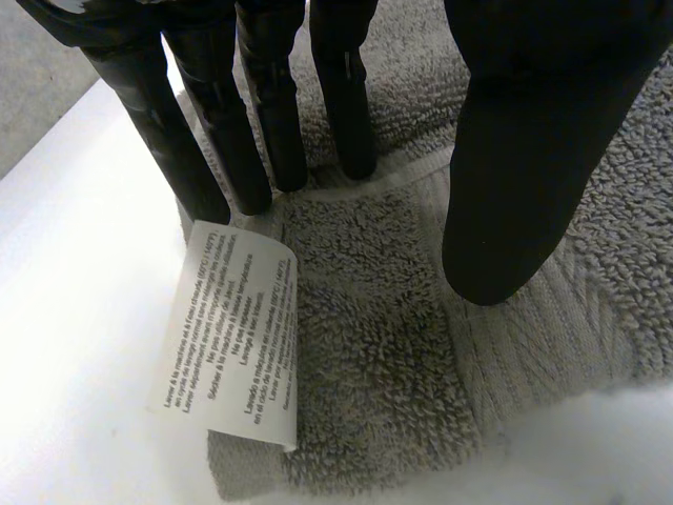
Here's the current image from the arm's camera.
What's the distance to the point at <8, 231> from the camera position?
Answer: 366 mm
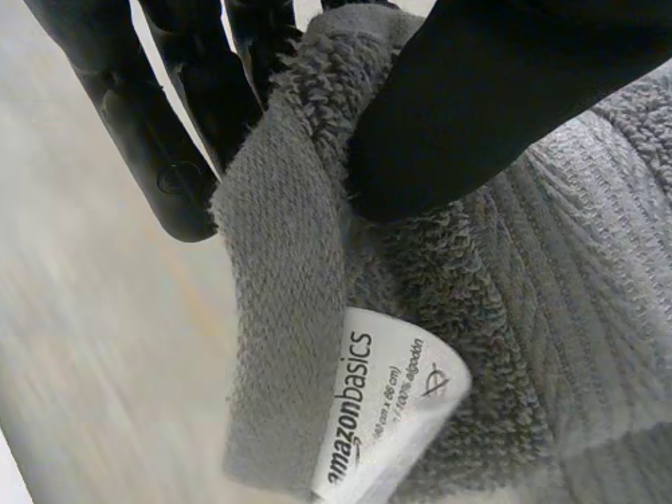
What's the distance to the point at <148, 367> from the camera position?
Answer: 523 mm
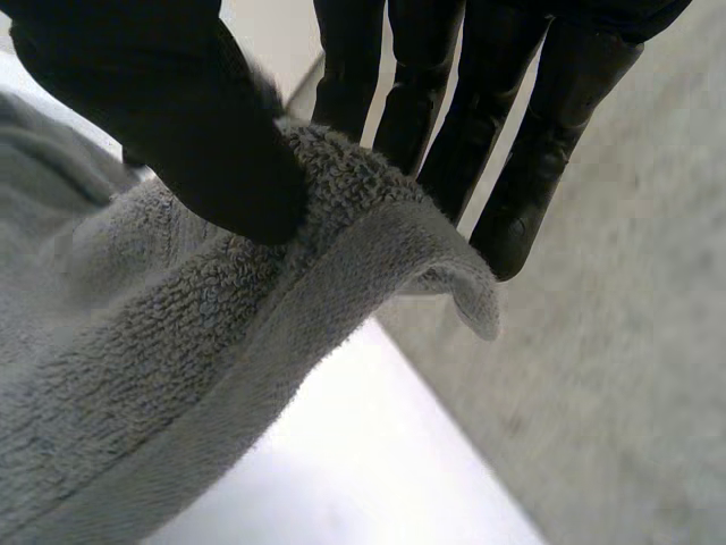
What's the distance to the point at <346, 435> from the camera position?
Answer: 488 mm
